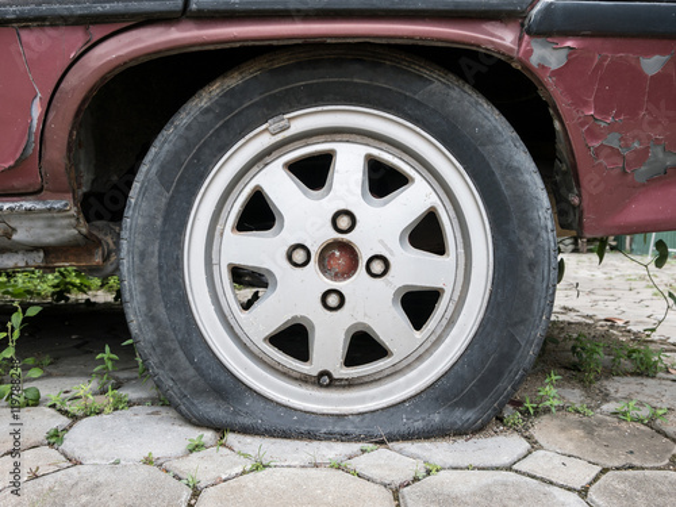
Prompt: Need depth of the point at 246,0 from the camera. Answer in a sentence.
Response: It's 110.1 centimetres away.

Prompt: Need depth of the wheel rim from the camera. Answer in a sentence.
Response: It's 117.3 centimetres away.

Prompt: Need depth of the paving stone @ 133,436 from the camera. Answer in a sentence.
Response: It's 115.1 centimetres away.

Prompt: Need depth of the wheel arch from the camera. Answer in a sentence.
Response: It's 118.7 centimetres away.

